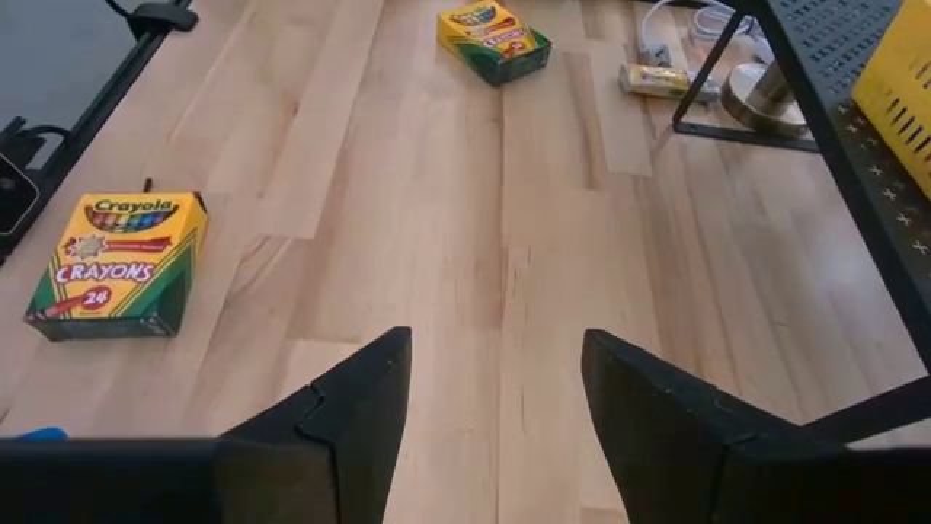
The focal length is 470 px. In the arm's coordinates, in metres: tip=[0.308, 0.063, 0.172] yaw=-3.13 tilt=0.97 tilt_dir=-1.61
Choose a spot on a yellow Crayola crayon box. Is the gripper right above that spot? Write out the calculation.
Yellow Crayola crayon box: at (114, 284)
Spot straight below the gripper: (454, 489)
Error right in the image ~ -0.209 m
Error up in the image ~ 0.102 m
Image right, in the arm's axes = (cos(yaw), sin(yaw)) = (cos(-3.13), sin(-3.13)) = (-1.000, -0.012)
Image up, in the arm's axes = (-sin(yaw), cos(yaw)) = (0.012, -1.000)
Move = error right * image right + error up * image up = -0.209 * (-1.000, -0.012) + 0.102 * (0.012, -1.000) = (0.210, -0.099) m
Goal = tip + move = (0.308, 0.063) + (0.210, -0.099) = (0.518, -0.036) m
Distance to move = sqrt(0.210**2 + (-0.099)**2) = 0.232 m
Lined up (within 0.02 m)? 0.232 >= 0.02, so no
